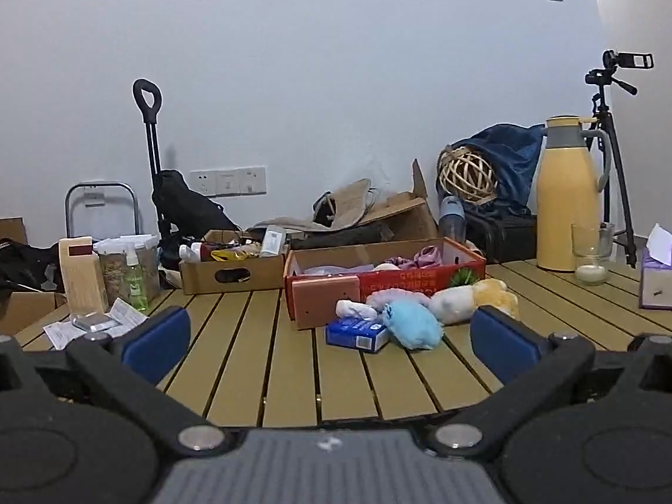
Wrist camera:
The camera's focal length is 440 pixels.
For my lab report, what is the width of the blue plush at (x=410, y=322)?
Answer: To grasp the blue plush at (x=410, y=322), the gripper must open about 3.3 inches.
